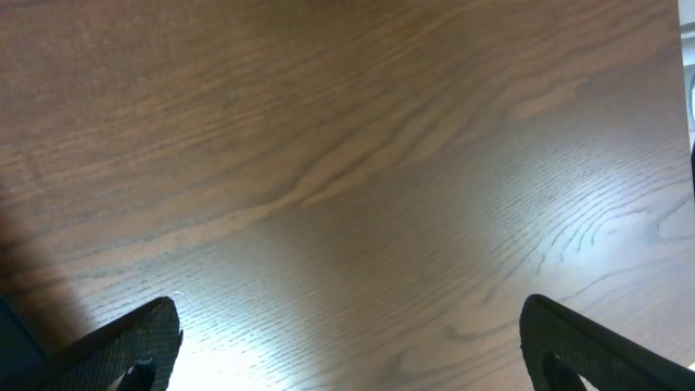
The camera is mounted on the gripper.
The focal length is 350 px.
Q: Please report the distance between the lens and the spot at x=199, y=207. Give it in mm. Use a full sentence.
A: From the viewpoint of this photo, the spot at x=199, y=207 is 282 millimetres away.
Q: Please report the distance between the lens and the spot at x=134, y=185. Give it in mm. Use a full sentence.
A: The spot at x=134, y=185 appears at a camera distance of 266 millimetres.
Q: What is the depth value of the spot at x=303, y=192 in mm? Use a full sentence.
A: The camera sees the spot at x=303, y=192 at a depth of 306 millimetres.
